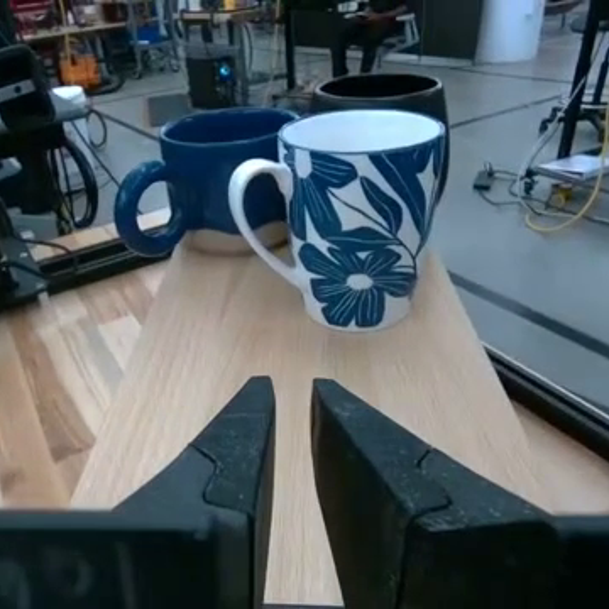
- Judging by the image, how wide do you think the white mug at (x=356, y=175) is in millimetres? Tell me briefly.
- Roughly 100 mm.
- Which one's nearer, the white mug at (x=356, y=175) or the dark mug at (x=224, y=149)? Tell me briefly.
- The closer one is the white mug.
